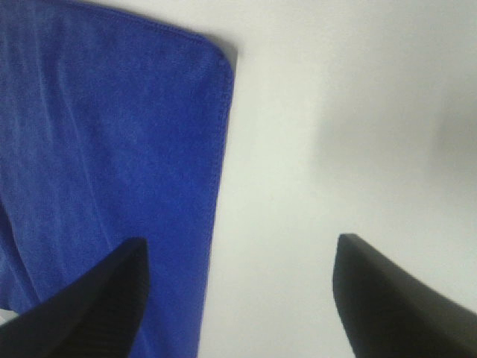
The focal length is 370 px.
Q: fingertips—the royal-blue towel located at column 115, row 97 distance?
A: 172mm
